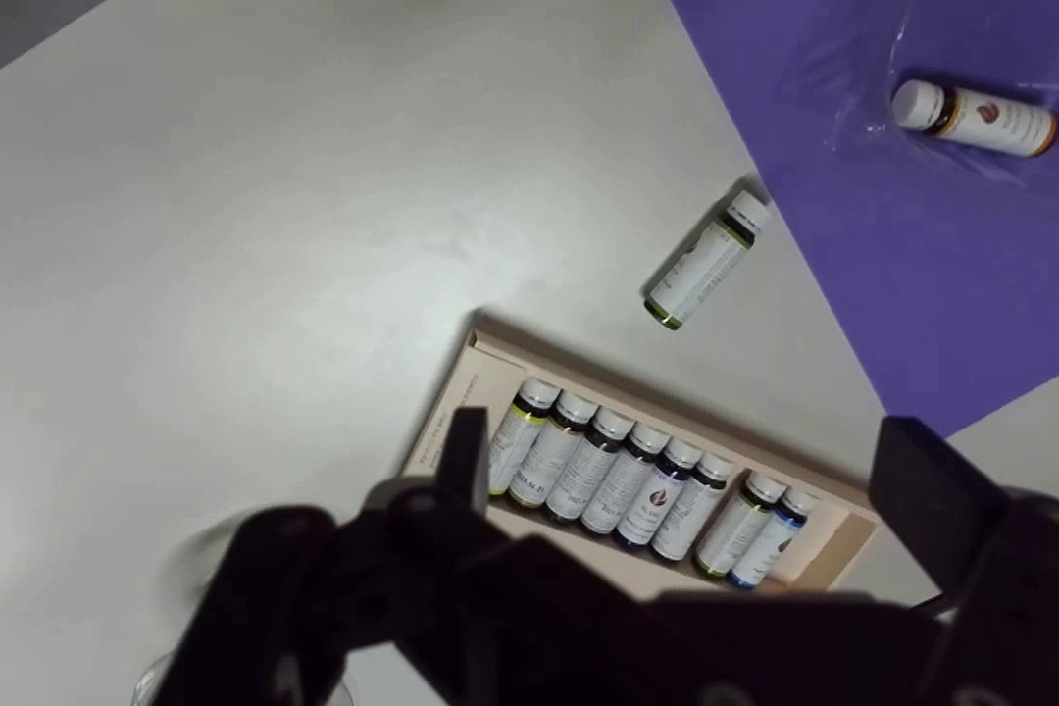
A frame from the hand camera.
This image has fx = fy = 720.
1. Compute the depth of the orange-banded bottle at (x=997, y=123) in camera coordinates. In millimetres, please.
About 350 millimetres
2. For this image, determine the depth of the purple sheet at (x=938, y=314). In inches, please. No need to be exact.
About 17 inches
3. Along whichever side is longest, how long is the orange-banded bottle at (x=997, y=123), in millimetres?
About 83 millimetres
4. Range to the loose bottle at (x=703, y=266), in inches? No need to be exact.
About 15 inches
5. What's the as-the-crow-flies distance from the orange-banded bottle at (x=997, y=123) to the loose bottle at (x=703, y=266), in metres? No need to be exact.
About 0.15 metres
